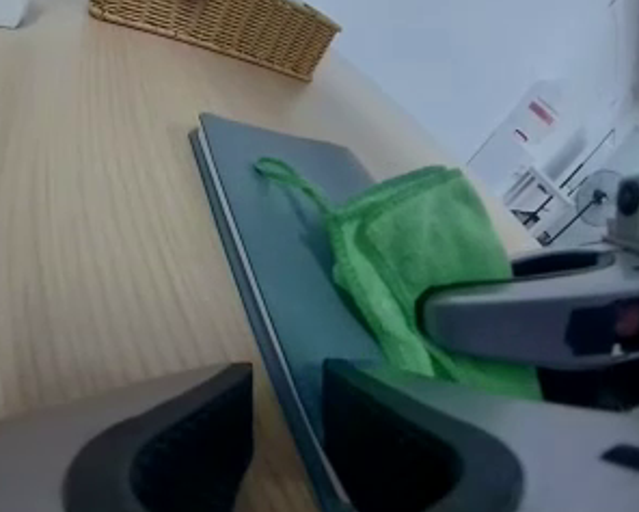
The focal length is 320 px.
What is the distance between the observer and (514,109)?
1.842 meters

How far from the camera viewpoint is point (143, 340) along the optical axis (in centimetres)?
10.4

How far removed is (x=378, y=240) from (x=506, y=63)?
6.166ft

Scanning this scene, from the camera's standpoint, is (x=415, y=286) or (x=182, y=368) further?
(x=415, y=286)

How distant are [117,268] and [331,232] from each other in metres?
0.094

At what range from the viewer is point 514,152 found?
1.954 m

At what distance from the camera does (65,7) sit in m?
0.204

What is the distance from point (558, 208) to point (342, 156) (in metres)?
3.376

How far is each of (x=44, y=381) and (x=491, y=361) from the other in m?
0.167

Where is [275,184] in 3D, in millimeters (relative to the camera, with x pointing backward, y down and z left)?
(-185, -42, 26)

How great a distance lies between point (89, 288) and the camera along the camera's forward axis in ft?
0.332

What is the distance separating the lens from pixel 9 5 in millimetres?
128

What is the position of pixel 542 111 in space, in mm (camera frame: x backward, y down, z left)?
(-1804, -887, -1502)

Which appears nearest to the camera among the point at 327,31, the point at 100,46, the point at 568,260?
the point at 568,260

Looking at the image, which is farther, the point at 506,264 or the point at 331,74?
the point at 331,74

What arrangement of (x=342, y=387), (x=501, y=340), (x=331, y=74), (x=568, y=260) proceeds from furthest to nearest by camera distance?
(x=331, y=74), (x=568, y=260), (x=501, y=340), (x=342, y=387)

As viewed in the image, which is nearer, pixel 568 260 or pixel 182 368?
pixel 182 368

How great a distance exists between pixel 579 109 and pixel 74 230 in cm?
379.9

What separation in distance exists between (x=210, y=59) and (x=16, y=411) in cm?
34.4

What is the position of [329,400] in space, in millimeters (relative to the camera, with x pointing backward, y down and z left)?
(-110, 50, -4)

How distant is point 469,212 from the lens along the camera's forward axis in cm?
14.2

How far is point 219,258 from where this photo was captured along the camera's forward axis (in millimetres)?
146

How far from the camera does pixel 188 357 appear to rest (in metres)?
0.111
